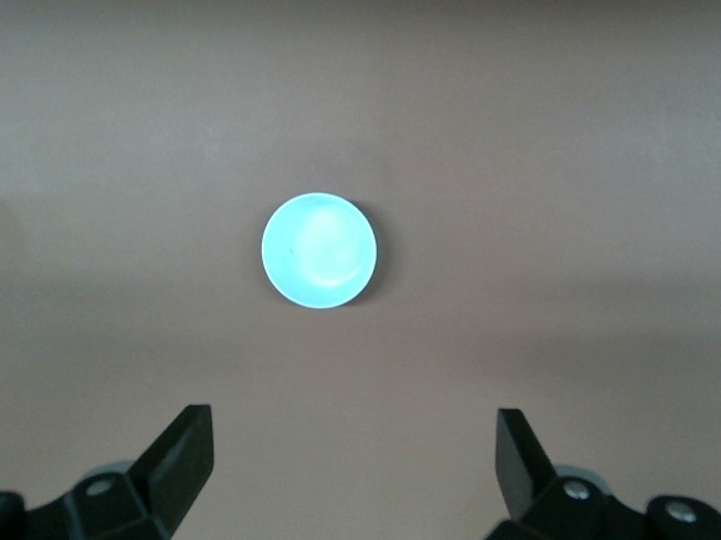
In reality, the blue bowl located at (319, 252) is 12.4 centimeters wide.
